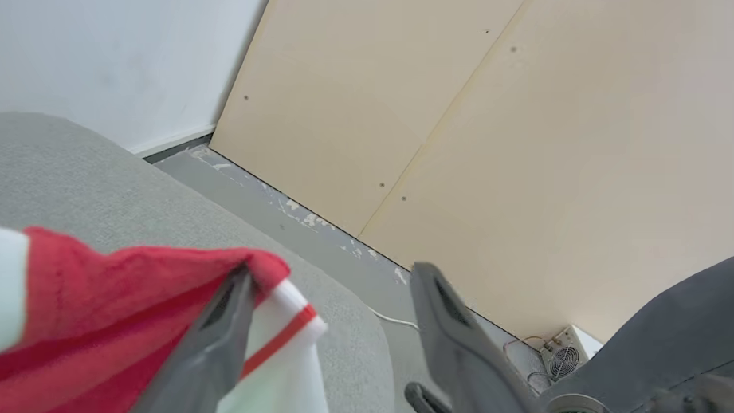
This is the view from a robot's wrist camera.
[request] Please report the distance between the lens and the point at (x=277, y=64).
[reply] Looks like 44.9 in.
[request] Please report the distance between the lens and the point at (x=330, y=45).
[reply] Looks like 43.4 in.
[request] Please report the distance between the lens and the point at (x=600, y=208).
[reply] Looks like 48.1 in.
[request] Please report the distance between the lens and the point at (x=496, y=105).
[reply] Looks like 44.5 in.
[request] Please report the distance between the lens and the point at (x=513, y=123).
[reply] Looks like 45.2 in.
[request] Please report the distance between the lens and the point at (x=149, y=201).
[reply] Looks like 14.9 in.
